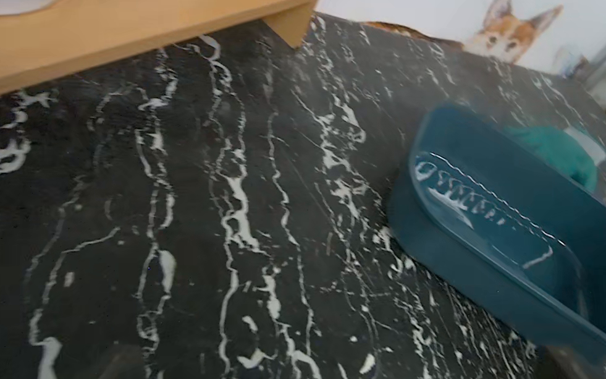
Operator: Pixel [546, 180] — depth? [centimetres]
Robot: about 39.9 centimetres
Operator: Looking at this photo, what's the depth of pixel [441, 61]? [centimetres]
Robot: about 58.4 centimetres
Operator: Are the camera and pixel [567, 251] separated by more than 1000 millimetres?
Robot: no
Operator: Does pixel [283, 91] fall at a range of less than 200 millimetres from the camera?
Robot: no
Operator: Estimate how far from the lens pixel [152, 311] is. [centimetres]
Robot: about 27.3 centimetres
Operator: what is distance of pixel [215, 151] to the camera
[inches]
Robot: about 13.9 inches
